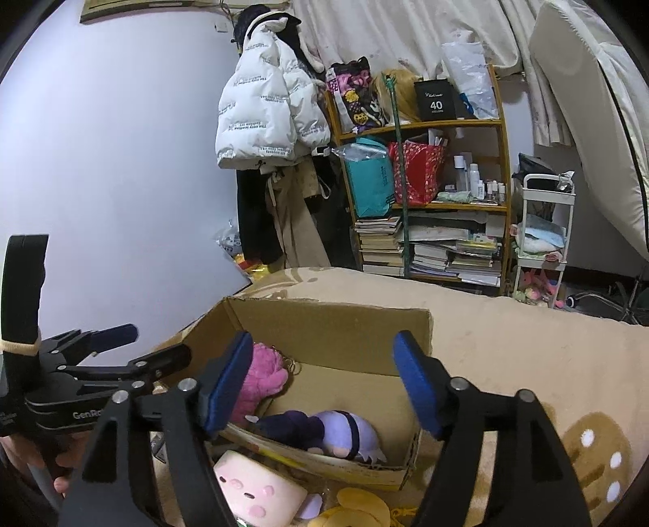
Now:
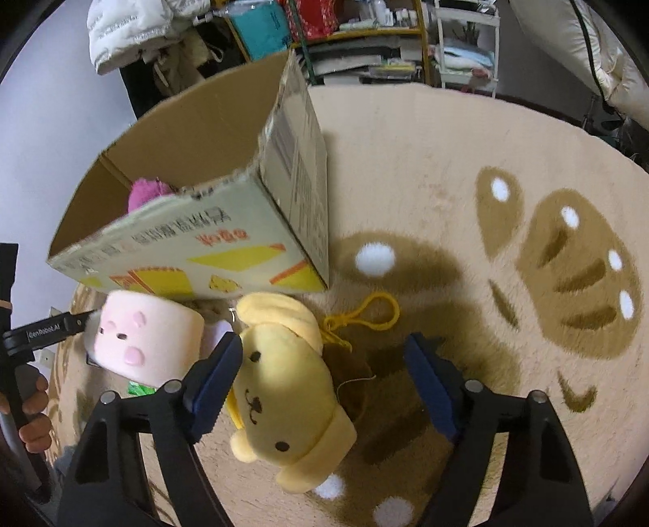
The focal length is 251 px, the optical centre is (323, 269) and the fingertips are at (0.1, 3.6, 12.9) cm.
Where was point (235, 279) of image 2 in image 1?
[341, 478]
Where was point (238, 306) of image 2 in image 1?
[339, 494]
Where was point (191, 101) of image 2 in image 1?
[331, 313]
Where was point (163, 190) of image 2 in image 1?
[279, 362]
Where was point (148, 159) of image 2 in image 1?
[270, 328]
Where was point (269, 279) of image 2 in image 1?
[365, 483]
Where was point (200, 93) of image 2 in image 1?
[342, 311]
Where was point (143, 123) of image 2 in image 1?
[278, 304]
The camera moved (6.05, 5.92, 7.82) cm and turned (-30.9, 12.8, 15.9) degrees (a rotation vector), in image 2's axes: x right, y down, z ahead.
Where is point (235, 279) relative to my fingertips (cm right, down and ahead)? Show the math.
Same point in image 1: (341, 478)
Lens distortion: too large to triangulate
Depth ≈ 14.4 cm
Right of the camera ≈ -5.3 cm
Down from the camera ≈ 0.6 cm
Offset = (right, down, depth) - fingertips = (-5.3, 0.6, 14.4) - (0.1, 3.6, 12.9) = (-5.4, -3.0, 1.5) cm
Between the fingers? no
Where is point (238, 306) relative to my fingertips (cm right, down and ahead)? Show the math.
Same point in image 1: (339, 494)
Lens distortion: too large to triangulate
Depth ≈ 13.8 cm
Right of the camera ≈ -4.9 cm
Down from the camera ≈ 2.1 cm
Offset = (right, down, depth) - fingertips = (-4.9, 2.1, 13.8) - (0.1, 3.6, 12.9) = (-5.0, -1.5, 0.9) cm
Between the fingers? no
